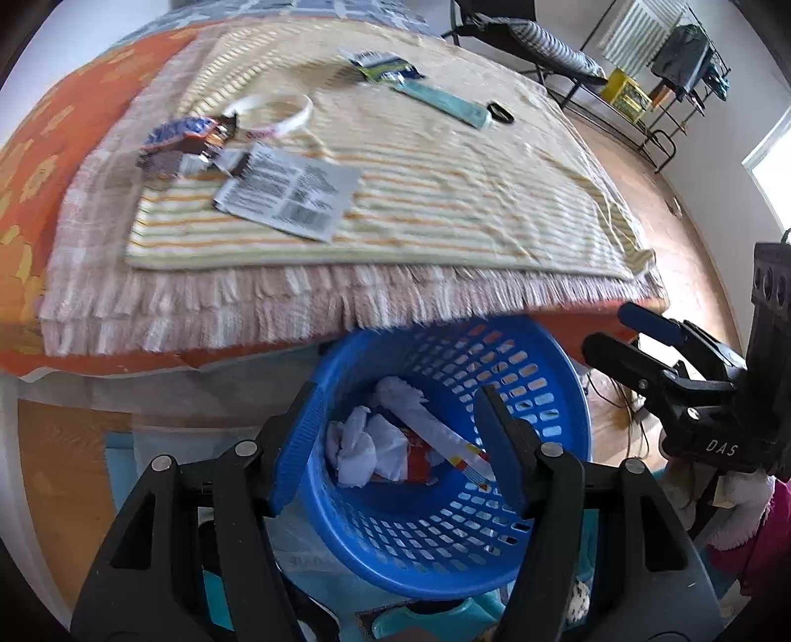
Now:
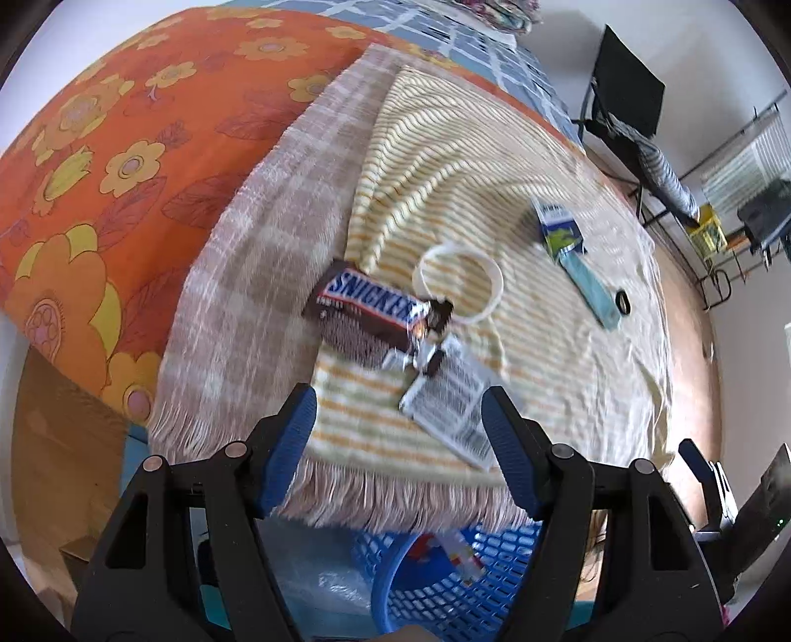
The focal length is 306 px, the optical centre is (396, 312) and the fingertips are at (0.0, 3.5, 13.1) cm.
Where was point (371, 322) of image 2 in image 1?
[171, 146]
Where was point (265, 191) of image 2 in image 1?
[118, 134]
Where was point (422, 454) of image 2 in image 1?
[242, 238]
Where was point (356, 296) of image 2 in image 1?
[162, 138]
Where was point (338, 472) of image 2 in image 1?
[162, 279]
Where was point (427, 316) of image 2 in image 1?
[218, 127]
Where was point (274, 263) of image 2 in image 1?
[121, 164]
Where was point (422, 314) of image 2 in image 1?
[211, 125]
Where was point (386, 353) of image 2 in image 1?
[181, 158]
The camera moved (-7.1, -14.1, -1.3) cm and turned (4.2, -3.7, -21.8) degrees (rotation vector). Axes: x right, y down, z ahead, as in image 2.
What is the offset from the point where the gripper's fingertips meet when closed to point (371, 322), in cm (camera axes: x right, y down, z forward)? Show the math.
Match in image 1: (171, 146)
Lens distortion: too large to triangulate
Depth by eye ≈ 15.6 cm
Right of the camera = (x - centre x) * depth / focal length = (371 - 396) * 15.6 / 306 = -1.3 cm
Down from the camera = (y - centre y) * depth / focal length = (322 - 312) * 15.6 / 306 = 0.5 cm
Offset = (right, down, depth) - fingertips = (-1.3, 0.5, 15.6) - (0.0, 3.5, 13.1) = (-1.3, -3.0, 2.5) cm
Between the fingers? no
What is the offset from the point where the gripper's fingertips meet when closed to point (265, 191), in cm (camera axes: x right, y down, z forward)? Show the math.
Match in image 1: (118, 134)
Lens distortion: too large to triangulate
Depth by eye ≈ 18.5 cm
Right of the camera ≈ -9.0 cm
Down from the camera ≈ -8.3 cm
Offset = (right, down, depth) - fingertips = (-9.0, -8.3, 18.5) - (0.0, 3.5, 13.1) = (-9.0, -11.8, 5.4) cm
Between the fingers? no
